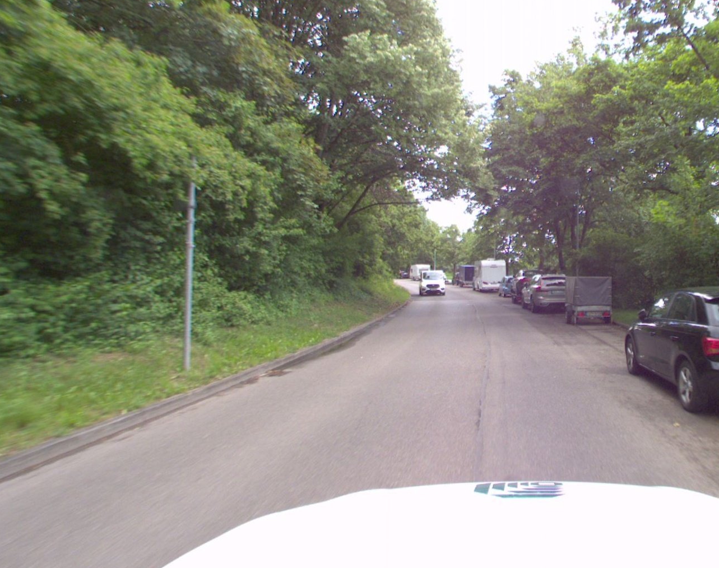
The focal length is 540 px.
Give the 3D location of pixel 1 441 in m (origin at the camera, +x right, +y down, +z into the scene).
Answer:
(-2.89, 1.32, 5.71)

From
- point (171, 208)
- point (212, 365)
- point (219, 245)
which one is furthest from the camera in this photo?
point (219, 245)

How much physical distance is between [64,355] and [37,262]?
6.32 feet

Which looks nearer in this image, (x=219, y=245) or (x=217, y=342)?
(x=217, y=342)

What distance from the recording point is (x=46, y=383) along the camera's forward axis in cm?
712

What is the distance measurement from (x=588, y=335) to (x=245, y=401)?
913 centimetres

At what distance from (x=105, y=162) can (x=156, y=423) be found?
442cm

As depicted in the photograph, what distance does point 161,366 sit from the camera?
8.56 m

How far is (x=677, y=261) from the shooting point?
1265 centimetres

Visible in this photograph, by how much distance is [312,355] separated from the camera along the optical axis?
1249 cm

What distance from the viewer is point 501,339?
519 inches

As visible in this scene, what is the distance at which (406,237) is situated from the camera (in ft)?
133

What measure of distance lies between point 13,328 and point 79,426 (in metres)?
2.04

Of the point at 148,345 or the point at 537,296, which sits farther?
the point at 537,296

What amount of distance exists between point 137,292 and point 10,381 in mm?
2658

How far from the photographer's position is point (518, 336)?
45.0 feet

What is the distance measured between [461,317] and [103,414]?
15314 mm

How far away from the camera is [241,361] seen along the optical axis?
32.0 ft

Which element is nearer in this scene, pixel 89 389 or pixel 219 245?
pixel 89 389

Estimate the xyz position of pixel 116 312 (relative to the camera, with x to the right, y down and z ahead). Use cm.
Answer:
(-339, 41, 942)

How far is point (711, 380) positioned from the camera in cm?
512

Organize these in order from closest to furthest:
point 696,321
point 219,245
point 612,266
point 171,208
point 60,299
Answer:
1. point 696,321
2. point 60,299
3. point 171,208
4. point 219,245
5. point 612,266

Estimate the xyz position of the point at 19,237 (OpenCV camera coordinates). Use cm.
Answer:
(-446, -65, 916)
